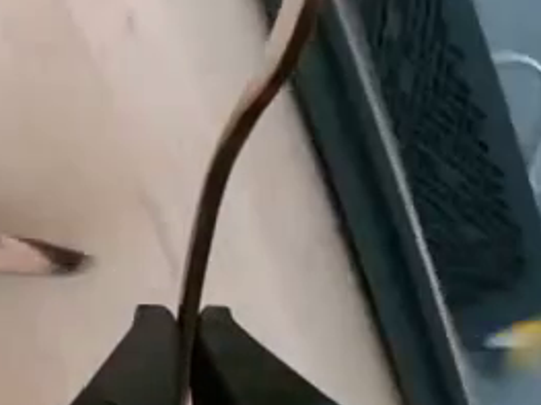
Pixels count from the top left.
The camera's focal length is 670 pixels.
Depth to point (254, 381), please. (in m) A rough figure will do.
around 0.08m
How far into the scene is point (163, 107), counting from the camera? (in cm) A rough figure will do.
around 24cm
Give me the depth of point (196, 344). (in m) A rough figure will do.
around 0.09m
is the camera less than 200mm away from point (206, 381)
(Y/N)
Y
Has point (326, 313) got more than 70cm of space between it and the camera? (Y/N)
N
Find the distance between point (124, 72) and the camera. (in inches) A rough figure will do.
around 9in
